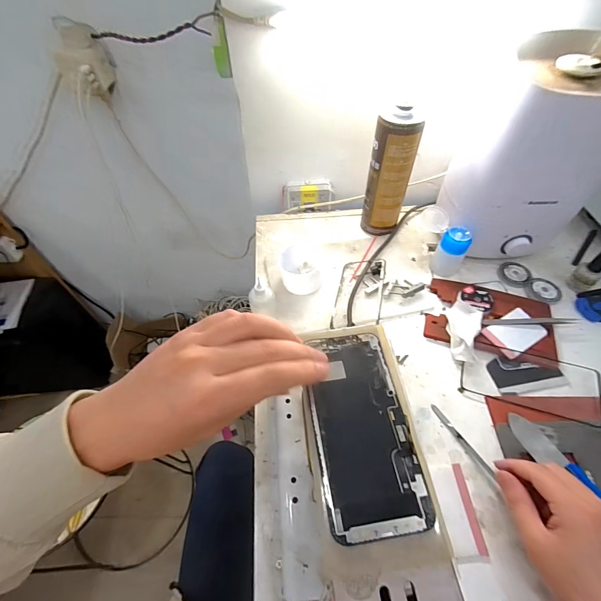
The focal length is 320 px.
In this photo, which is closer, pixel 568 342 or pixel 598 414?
pixel 598 414

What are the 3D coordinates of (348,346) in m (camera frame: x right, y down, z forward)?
(0.042, 0.040, 0.281)

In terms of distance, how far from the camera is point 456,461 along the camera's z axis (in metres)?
0.365

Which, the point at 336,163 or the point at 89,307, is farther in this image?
the point at 89,307

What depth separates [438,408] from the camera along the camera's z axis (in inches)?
15.75

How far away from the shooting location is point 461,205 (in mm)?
480

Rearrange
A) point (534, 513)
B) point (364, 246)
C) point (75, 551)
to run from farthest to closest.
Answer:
point (75, 551) → point (364, 246) → point (534, 513)

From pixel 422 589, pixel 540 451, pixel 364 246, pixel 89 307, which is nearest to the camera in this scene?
pixel 422 589

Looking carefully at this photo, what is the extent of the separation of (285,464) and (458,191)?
443 millimetres

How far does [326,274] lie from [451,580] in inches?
15.58

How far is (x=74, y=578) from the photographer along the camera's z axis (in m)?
0.820

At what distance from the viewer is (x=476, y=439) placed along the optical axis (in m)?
0.376

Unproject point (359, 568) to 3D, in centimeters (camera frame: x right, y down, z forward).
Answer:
(3.6, 16.3, 19.6)

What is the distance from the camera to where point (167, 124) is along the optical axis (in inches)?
26.87

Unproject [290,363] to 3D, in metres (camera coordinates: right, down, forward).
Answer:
(-0.006, 0.042, 0.214)

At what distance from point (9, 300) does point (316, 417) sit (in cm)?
110.0

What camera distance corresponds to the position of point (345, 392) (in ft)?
0.854

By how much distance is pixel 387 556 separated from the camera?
19.9 cm

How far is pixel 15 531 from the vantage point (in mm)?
197

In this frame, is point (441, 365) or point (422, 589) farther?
point (441, 365)

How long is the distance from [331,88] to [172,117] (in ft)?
1.212

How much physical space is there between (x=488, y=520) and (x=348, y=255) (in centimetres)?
38.8

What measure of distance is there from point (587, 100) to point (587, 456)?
0.385m
